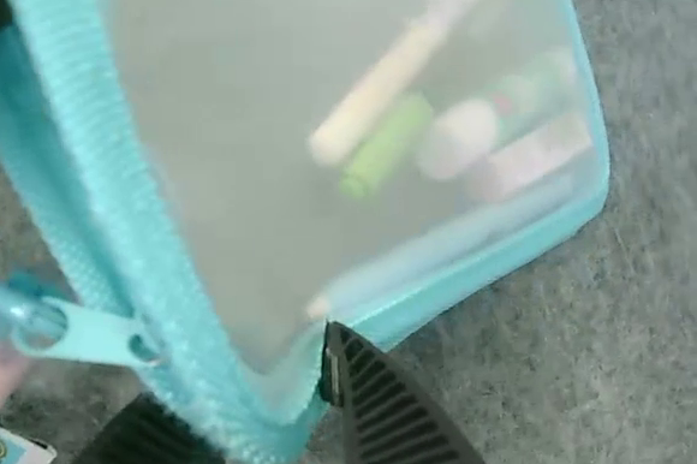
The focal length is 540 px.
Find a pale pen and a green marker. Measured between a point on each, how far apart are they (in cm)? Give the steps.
Pale pen: at (391, 77), depth ≈ 18.5 cm
Green marker: at (391, 143), depth ≈ 18.5 cm
Difference in the image plane ≈ 2.3 cm
Depth difference = 18.5 - 18.5 = 0.0 cm
Straight-line distance = √(difference in the image plane² + depth difference²) = √(2.3² + 0.0²) = 2.3 cm
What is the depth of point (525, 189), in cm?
20.3
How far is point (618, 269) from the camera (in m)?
0.231
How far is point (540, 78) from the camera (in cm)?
21.3
